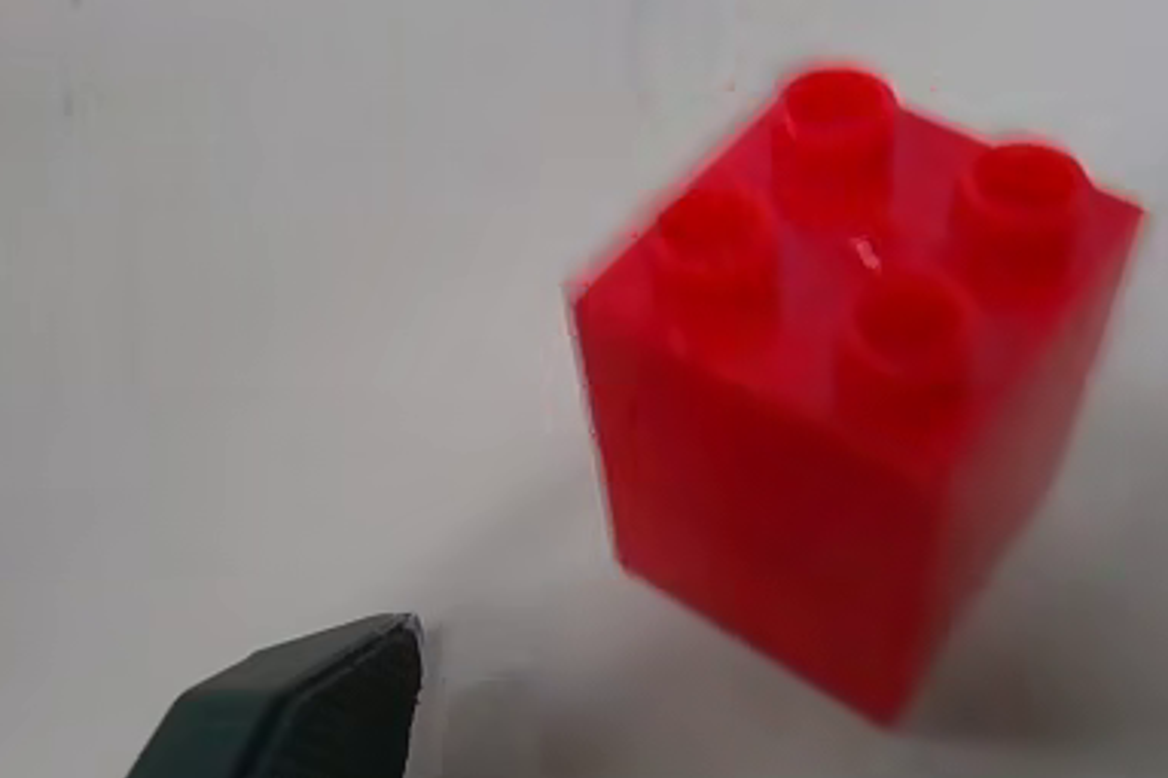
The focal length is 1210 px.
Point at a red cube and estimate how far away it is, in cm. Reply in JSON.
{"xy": [849, 425], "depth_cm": 8.0}
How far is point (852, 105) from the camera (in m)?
0.09
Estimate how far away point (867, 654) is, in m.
0.10
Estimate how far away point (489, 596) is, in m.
0.11
